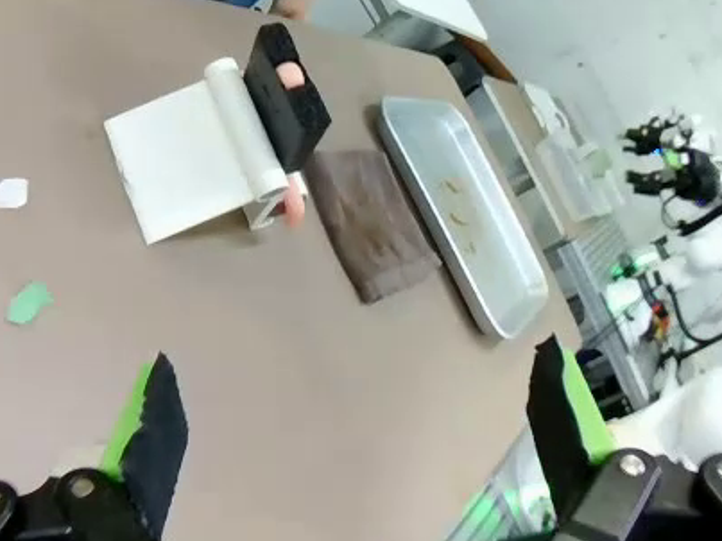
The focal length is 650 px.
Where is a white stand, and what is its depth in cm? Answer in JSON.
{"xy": [194, 156], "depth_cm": 46.9}
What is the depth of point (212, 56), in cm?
63.6
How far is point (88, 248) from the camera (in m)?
0.417
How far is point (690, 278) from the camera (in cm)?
187.3
